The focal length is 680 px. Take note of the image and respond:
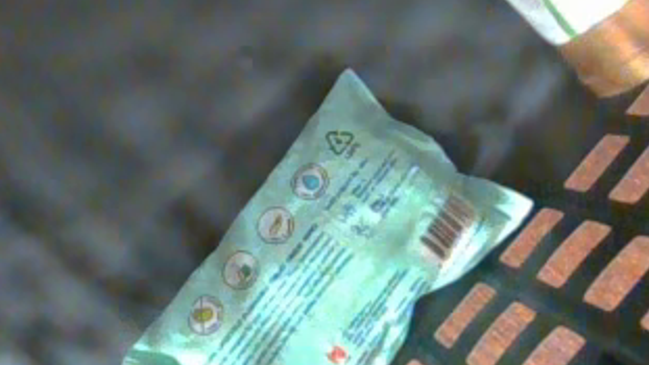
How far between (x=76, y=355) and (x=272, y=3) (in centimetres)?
14.7

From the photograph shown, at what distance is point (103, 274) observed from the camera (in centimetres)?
24.1

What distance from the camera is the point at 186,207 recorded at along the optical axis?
245 mm

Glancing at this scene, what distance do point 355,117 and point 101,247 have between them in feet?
0.338

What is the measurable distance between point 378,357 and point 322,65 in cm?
10.5

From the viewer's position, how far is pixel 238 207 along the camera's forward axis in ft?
0.813

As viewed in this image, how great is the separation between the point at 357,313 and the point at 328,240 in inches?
1.02

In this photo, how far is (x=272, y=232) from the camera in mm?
236

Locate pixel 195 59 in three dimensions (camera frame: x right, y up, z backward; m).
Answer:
(-0.047, 0.045, -0.241)

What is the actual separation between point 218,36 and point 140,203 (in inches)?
2.63

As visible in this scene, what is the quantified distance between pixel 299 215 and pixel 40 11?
115 mm

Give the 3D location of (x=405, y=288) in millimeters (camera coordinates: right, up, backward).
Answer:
(26, -35, -228)

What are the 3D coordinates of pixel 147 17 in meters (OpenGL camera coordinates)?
(-0.064, 0.059, -0.235)

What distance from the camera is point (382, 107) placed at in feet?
0.835

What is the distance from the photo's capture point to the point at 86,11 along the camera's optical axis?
0.230 m

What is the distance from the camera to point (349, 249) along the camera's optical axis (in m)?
0.232

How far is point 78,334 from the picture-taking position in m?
0.241

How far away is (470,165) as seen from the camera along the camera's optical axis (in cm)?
26.2
